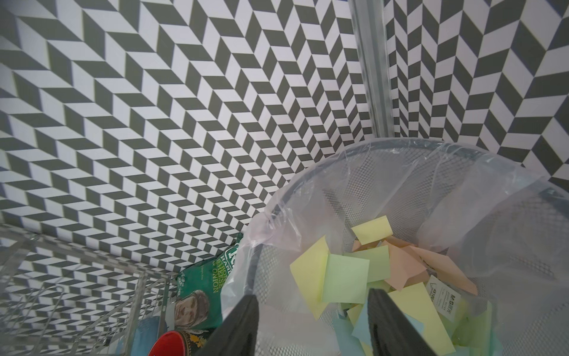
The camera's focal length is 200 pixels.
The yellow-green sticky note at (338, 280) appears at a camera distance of 8.8 inches.
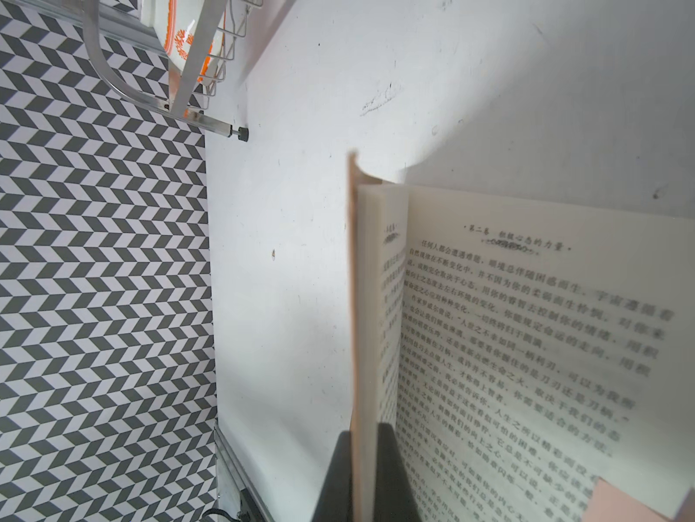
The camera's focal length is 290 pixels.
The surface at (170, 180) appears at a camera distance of 22.1 inches.
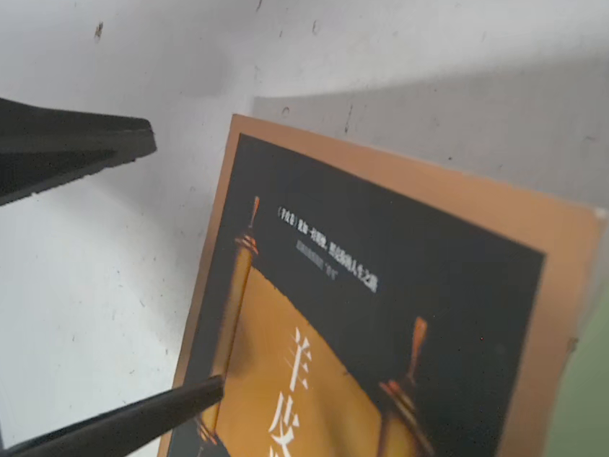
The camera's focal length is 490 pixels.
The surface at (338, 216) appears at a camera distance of 5.0 inches.
